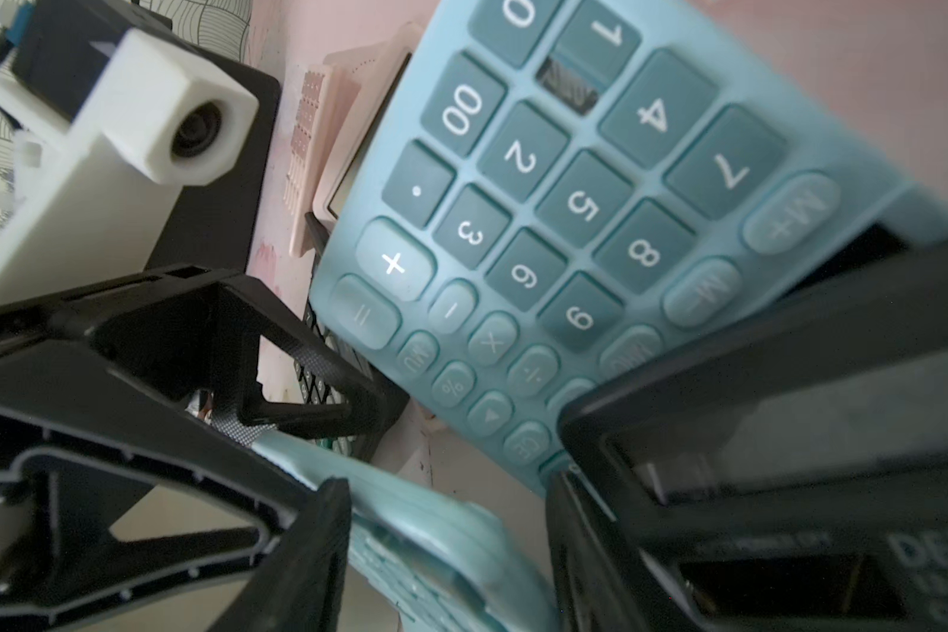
- Determine if the light blue calculator at (605, 185) is positioned left of the end effector. (Y/N)
- N.
- How far ahead of your fingertips is the light blue calculator at (605, 185), counting only the way the gripper faces in mm? Use a full sentence.
- The forward offset of the light blue calculator at (605, 185) from the gripper's fingertips along the gripper's axis is 23 mm.
- What is the vertical displacement of the light blue calculator at (605, 185) from the gripper axis in the gripper frame in mm? Use a full sentence.
- To line the gripper up with the light blue calculator at (605, 185) in its own frame, it must move 64 mm up.
